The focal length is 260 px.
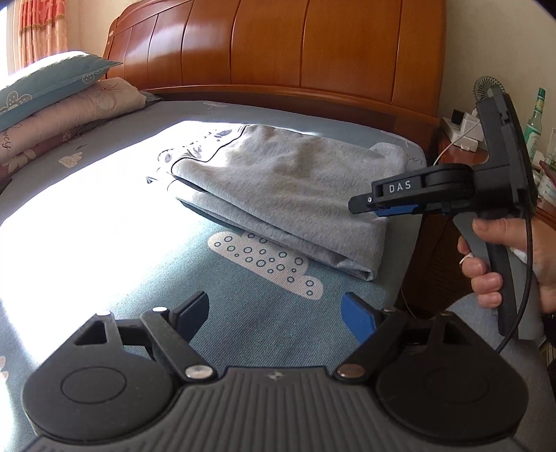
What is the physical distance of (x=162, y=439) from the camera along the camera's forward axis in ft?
0.119

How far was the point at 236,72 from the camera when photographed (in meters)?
0.731

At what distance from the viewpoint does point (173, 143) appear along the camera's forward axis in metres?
0.489

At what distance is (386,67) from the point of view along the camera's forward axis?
49.9 cm

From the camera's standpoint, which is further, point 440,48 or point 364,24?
point 364,24

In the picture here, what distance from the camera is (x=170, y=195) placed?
0.326 metres

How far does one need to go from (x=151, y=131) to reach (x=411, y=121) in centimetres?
65.5

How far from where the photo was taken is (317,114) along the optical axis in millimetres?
676

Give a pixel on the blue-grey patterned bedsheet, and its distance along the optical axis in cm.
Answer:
(104, 223), 28.4 cm

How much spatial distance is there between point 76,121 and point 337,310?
94.5 centimetres

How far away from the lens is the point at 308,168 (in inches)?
13.22

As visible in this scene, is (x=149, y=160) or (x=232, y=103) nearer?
(x=149, y=160)

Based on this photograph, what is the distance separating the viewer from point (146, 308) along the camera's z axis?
0.633 ft

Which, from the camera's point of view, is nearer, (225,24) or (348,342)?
(348,342)

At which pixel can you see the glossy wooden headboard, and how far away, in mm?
[278, 52], 629 mm

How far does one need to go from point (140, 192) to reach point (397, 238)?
0.350m

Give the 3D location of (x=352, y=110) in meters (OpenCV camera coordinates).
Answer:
(0.205, -0.335, 0.620)

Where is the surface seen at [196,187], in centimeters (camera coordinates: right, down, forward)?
(-10.1, -6.2, 31.8)

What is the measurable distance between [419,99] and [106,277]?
689 mm
